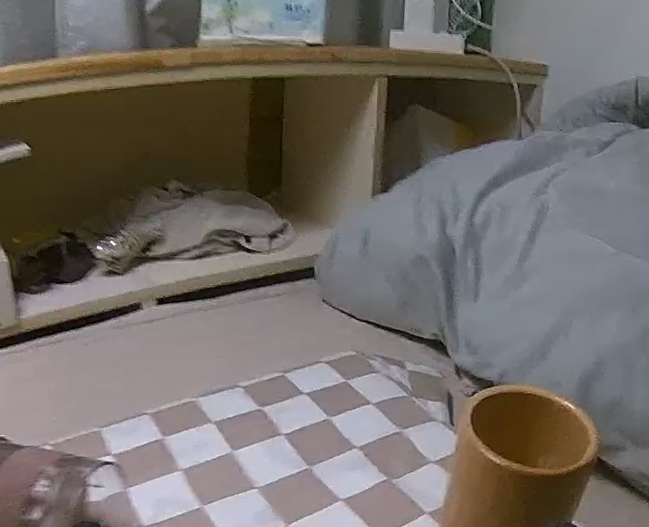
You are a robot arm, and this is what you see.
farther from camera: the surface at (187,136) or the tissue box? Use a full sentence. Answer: Between the surface at (187,136) and the tissue box, the greater distance from the camera belongs to the surface at (187,136).
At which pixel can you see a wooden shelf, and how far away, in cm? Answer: (119,71), 67.2 cm
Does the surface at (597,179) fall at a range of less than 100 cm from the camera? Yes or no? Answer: yes
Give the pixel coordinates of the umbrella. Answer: This photo doesn't show any umbrella.
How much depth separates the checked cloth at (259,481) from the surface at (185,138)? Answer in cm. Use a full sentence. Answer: Taking the checked cloth at (259,481) as the reference, the surface at (185,138) is farther away by 59.3 cm.
